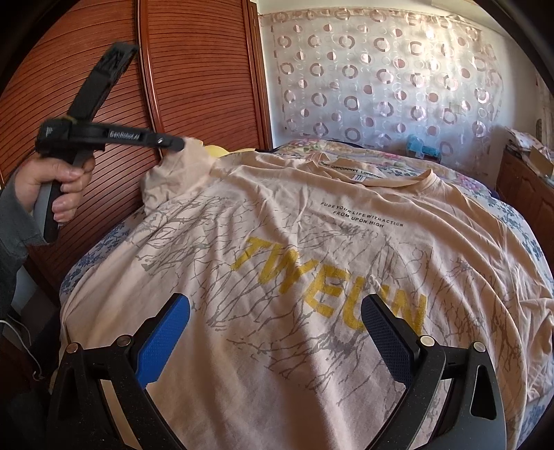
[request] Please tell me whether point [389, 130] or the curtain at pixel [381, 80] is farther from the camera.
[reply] point [389, 130]
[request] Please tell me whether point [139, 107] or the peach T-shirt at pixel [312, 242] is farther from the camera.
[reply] point [139, 107]
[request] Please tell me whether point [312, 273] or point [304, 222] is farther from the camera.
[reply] point [304, 222]
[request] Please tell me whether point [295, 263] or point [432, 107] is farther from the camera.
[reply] point [432, 107]
